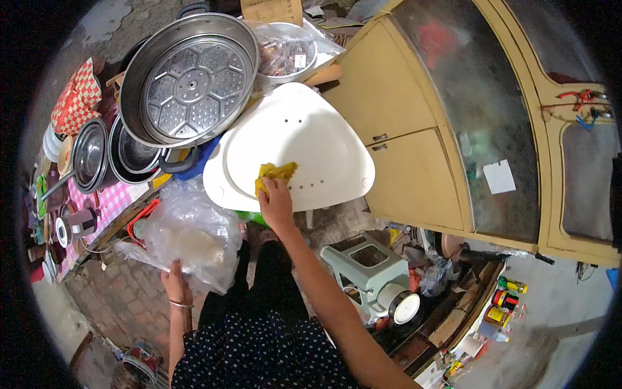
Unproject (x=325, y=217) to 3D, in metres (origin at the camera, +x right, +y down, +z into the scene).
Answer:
(0.007, 0.082, 1.230)

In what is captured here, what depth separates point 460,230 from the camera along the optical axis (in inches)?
26.43

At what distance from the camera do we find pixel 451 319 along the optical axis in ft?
2.707

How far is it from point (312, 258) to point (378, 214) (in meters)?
0.967

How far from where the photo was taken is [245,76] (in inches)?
15.13

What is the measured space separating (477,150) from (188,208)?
2.936 ft

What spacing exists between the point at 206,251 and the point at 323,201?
0.347 meters

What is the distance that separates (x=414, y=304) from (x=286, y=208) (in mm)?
829

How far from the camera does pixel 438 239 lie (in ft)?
3.448

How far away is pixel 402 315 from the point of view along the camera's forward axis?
0.811 metres

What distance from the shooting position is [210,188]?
42.5 cm

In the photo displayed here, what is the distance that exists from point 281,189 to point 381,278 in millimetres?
737

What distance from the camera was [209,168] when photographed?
41.8 cm

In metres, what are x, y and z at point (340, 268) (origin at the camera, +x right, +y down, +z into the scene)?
(0.095, 0.366, 1.094)

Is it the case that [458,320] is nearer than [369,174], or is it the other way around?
[369,174]

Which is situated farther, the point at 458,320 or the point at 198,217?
the point at 458,320

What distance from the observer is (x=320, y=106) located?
1.711 ft

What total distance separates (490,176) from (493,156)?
0.210 ft

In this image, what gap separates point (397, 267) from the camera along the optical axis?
37.79 inches

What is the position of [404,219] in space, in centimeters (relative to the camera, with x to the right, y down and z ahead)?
(45.1, 8.6, 105.2)
